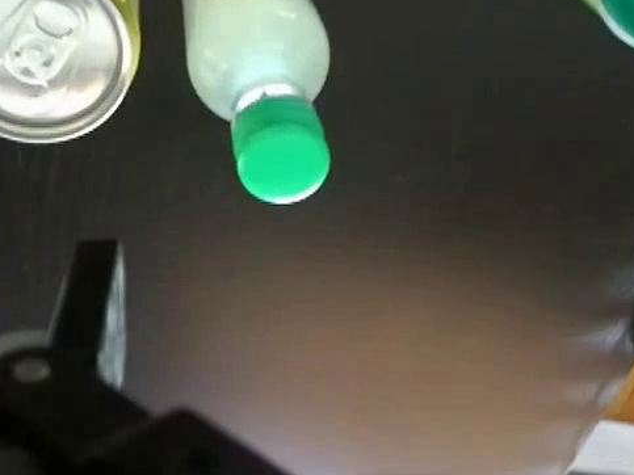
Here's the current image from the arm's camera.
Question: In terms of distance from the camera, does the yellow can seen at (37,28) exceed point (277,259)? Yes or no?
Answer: No

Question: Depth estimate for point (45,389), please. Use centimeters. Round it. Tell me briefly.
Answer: From where the picture was taken, point (45,389) is about 11 cm away.

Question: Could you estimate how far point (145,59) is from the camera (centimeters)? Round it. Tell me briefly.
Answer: The estimated depth of point (145,59) from the camera is 41 cm.

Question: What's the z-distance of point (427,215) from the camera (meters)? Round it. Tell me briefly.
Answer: Point (427,215) sits 0.49 m from the camera.

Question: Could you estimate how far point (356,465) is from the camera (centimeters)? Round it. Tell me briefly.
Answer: Point (356,465) appears at a camera distance of 59 cm.

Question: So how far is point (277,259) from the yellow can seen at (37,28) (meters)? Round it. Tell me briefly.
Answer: Measured in 3D, the distance from point (277,259) to the yellow can seen at (37,28) is 0.25 m.

